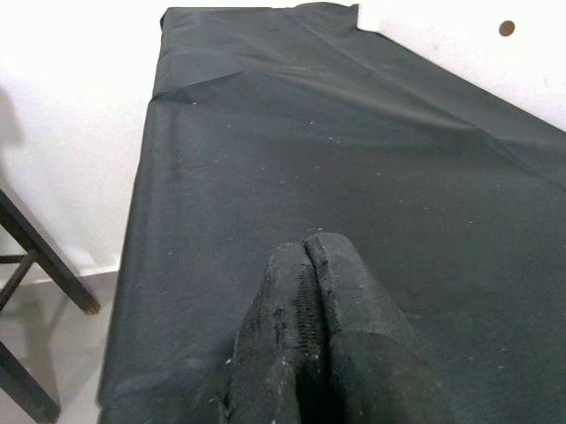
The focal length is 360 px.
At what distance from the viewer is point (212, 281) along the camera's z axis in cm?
13.6

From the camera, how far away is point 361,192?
0.189m

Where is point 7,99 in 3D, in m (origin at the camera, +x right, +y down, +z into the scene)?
(-0.509, -0.204, 0.648)

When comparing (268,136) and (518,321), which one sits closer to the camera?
(518,321)

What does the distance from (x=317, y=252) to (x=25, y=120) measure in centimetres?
80.4

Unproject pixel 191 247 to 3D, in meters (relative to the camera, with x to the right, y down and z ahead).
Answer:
(-0.039, 0.016, 0.150)

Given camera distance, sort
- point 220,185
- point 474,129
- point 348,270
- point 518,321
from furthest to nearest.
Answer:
point 474,129 > point 220,185 > point 518,321 > point 348,270

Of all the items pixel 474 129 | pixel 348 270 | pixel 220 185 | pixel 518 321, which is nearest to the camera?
pixel 348 270

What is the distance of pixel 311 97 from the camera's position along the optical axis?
25.7 centimetres

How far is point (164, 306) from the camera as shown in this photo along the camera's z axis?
0.125m

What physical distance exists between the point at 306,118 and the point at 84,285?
3.061ft

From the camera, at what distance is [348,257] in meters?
0.076

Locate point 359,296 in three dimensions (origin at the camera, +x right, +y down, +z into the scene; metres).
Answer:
(0.013, 0.016, 0.064)

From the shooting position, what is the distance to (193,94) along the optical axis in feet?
0.804

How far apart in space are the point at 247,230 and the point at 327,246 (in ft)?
0.291

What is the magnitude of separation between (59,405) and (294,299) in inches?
35.59

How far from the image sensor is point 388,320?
0.200 ft

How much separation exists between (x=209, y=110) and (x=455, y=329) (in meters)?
0.187

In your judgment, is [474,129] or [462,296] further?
[474,129]

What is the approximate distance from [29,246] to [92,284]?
0.852 feet

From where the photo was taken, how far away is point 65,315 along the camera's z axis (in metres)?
0.889

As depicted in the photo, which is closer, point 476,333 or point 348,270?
point 348,270

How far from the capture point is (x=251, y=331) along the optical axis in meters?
0.064
